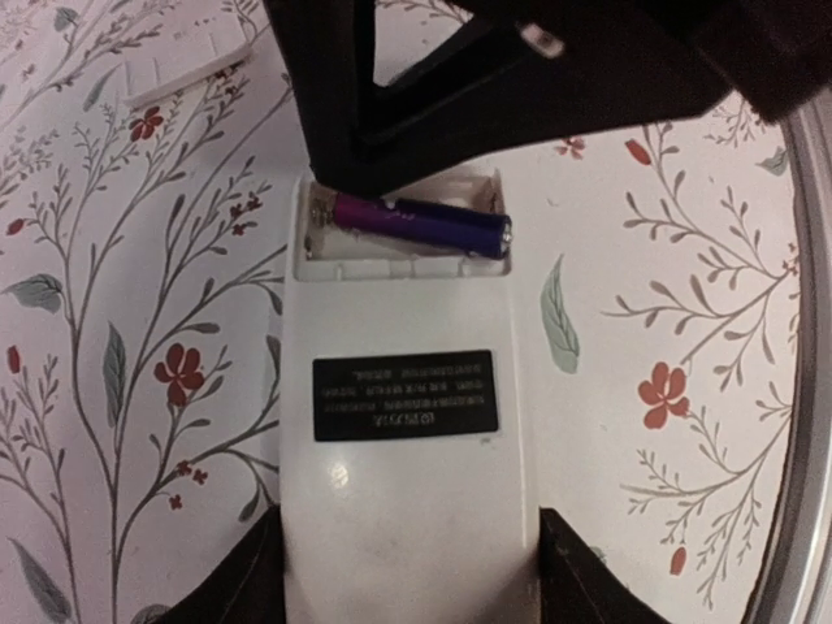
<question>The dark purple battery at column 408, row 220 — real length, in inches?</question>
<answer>1.7</answer>
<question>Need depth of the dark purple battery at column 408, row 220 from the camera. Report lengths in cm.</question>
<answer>9.9</answer>
